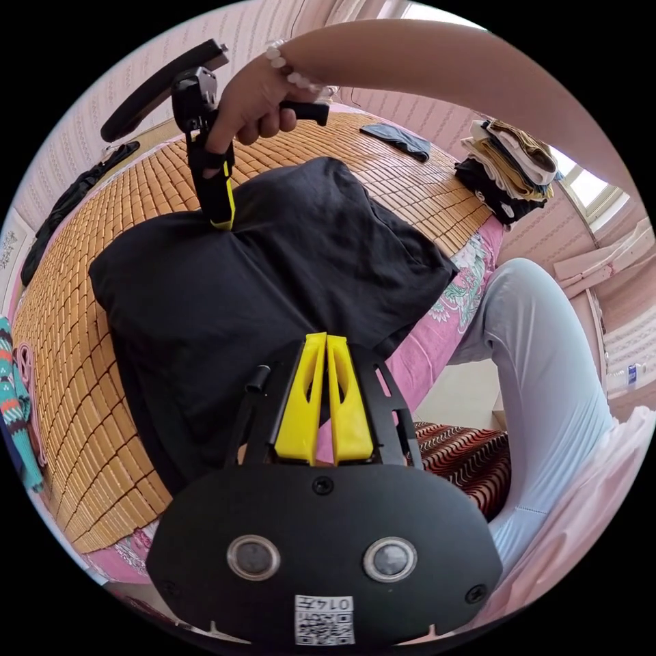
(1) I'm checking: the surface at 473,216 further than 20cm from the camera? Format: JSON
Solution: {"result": true}
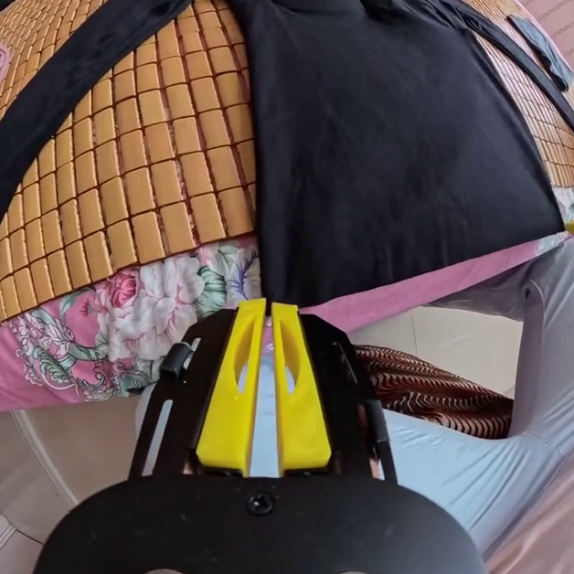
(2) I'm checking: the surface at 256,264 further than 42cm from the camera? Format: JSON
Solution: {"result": false}
